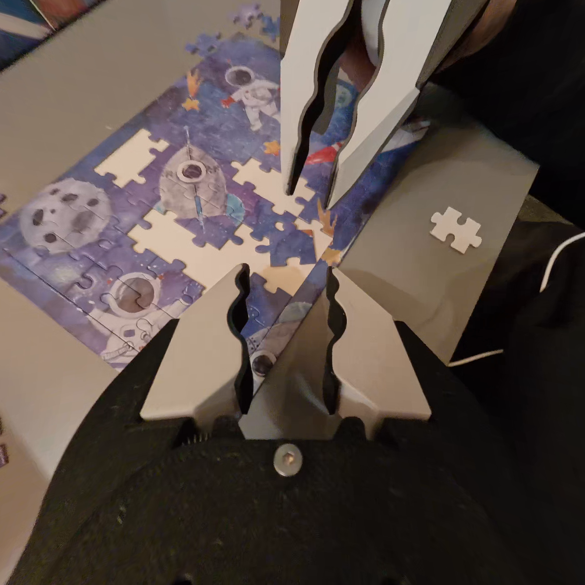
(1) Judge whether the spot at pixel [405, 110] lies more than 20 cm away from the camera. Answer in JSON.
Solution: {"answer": false}
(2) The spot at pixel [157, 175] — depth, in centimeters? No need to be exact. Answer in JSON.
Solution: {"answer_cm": 19}
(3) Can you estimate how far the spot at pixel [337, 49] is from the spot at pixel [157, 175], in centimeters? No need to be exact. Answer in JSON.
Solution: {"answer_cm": 15}
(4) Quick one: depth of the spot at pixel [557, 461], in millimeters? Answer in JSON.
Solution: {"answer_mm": 104}
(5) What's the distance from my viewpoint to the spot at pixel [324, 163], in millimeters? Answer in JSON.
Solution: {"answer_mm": 200}
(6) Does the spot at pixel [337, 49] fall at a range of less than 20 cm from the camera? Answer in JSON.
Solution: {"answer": true}
